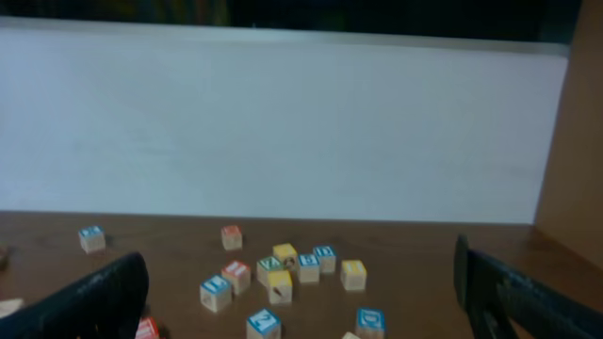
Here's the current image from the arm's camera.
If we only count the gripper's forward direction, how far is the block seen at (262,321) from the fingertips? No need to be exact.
Around 18 centimeters forward.
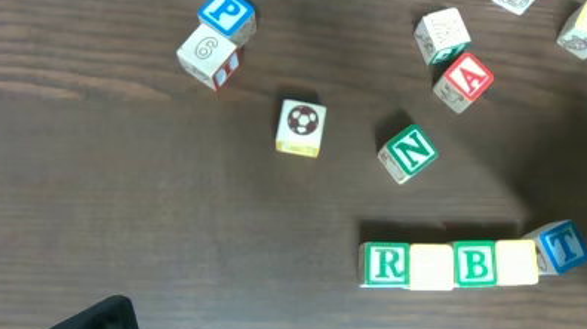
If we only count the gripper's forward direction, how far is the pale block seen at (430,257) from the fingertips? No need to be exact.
Around 19 centimeters forward.
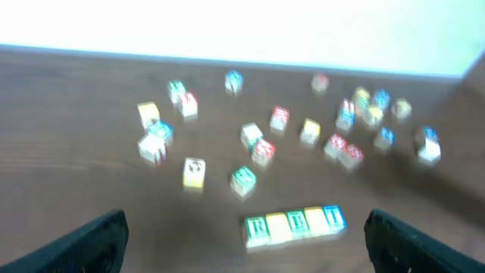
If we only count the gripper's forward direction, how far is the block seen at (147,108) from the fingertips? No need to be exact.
Around 35 centimeters forward.
